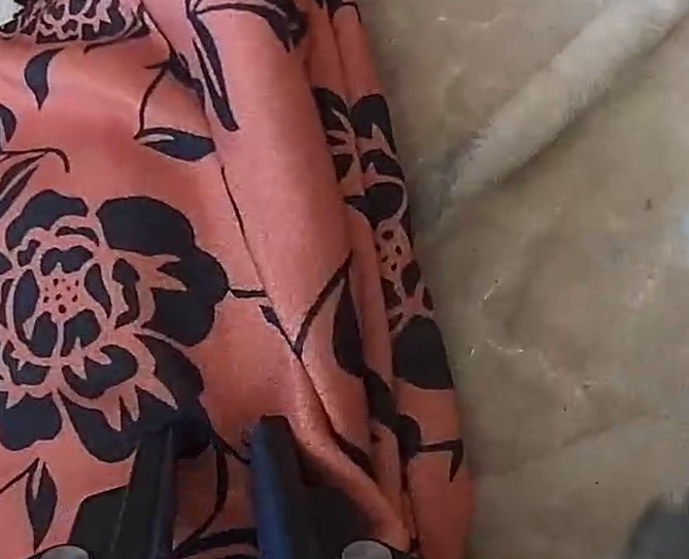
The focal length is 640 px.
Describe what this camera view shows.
A coral-pink fabric with a bold dark floral print lies in loose folds on the left side. To its right is a beige, slightly creased surface with a pale, fuzzy strip near the top. Two dark gripper fingers reach in from the bottom edge over the fabric.

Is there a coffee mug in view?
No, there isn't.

Camera-to-point column 594, row 179 range? (in cm) A rough figure will do.
14 centimeters

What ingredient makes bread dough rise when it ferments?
Yeast

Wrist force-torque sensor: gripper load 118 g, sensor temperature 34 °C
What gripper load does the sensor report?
118 g

From where the camera stands, is point column 157, row 156 or point column 454, row 68 closer?
point column 157, row 156

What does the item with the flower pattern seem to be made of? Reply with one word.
Fabric

Say the depth of the garment located at column 95, row 216. (in cm) A rough figure will do.
14 centimeters

Distance, point column 454, row 68 to the garment located at column 95, row 216? (in cm) A rough figure will do.
10 centimeters

